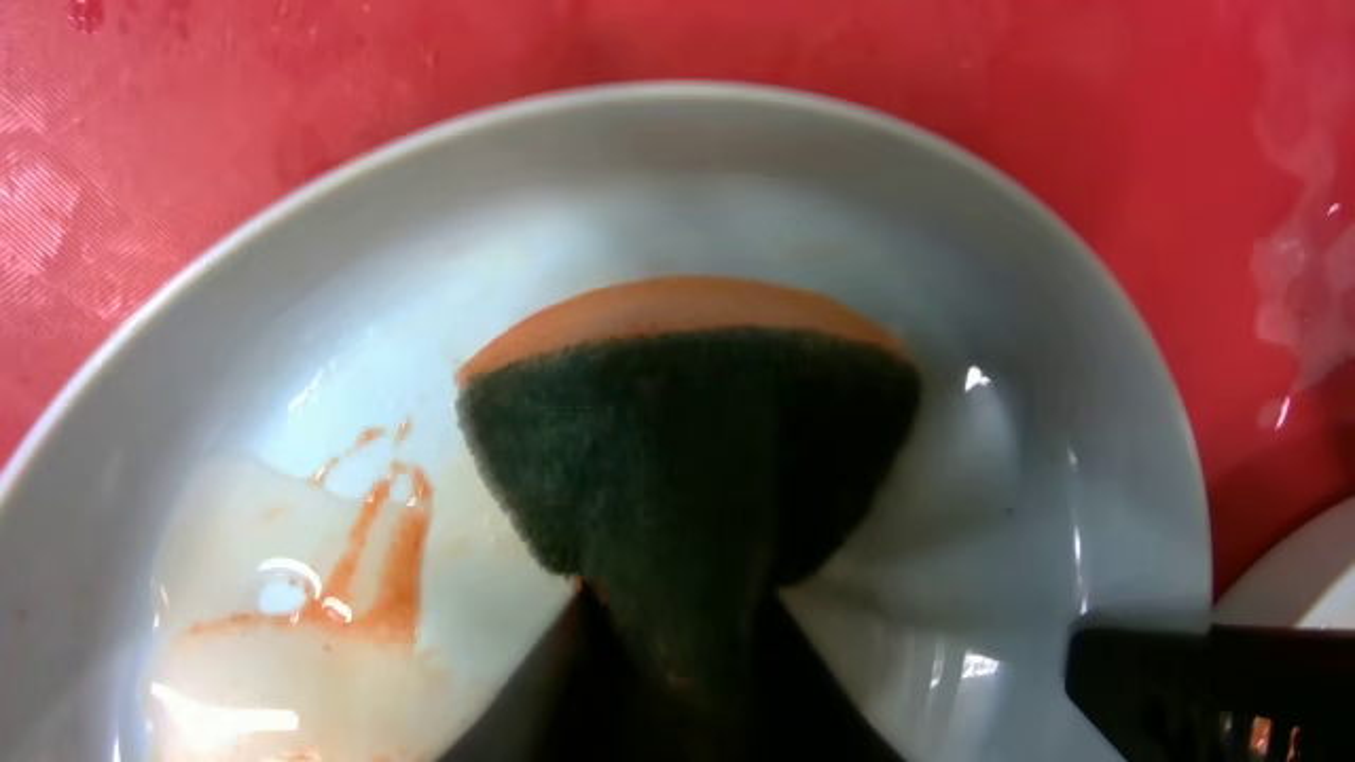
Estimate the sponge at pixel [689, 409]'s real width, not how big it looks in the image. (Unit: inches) Best guess: 2.5 in.
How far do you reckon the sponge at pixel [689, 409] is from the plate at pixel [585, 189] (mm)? About 34 mm.
